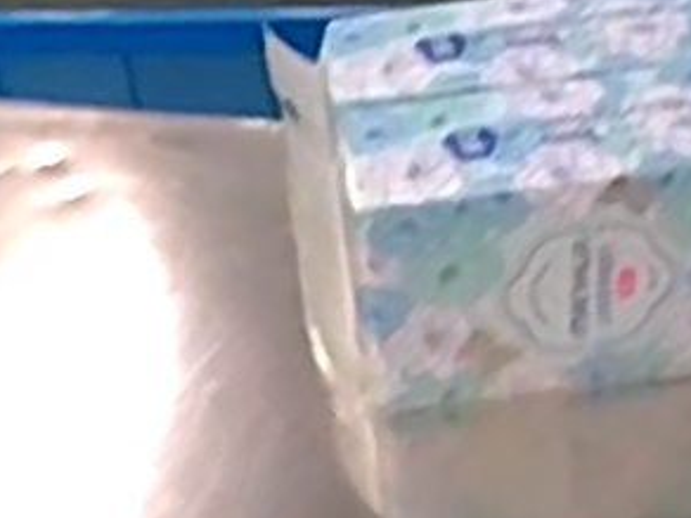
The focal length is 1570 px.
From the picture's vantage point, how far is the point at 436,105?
0.865m

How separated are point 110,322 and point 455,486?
0.250 meters

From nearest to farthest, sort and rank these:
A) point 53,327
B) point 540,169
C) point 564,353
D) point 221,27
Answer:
point 540,169, point 564,353, point 53,327, point 221,27

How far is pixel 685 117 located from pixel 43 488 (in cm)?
44.3

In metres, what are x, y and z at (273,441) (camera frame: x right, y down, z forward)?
(-0.046, 0.115, 0.995)

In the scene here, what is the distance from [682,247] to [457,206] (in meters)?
0.132

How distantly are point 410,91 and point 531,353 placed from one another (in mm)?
165

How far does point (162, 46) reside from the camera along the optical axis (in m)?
1.753

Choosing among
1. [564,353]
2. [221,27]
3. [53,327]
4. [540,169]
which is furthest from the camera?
[221,27]

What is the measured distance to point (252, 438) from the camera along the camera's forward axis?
3.218ft

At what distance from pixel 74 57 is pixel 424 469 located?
1.018 metres

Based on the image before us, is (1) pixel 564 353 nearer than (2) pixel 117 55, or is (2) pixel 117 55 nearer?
(1) pixel 564 353

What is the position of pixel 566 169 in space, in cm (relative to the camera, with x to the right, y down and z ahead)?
(11.6, -4.7, 81.8)

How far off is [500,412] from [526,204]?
0.546ft

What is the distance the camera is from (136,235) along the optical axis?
105.6 centimetres

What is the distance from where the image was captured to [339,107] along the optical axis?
0.881 metres

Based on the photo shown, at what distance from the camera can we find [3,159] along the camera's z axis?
112.8 cm

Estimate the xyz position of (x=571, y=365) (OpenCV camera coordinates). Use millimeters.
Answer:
(131, 62, 910)

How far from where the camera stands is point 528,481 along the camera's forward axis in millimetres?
968

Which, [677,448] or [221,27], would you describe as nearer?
[677,448]

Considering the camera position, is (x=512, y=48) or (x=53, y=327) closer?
(x=512, y=48)

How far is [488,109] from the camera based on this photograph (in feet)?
2.812

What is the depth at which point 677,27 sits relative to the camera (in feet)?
2.971
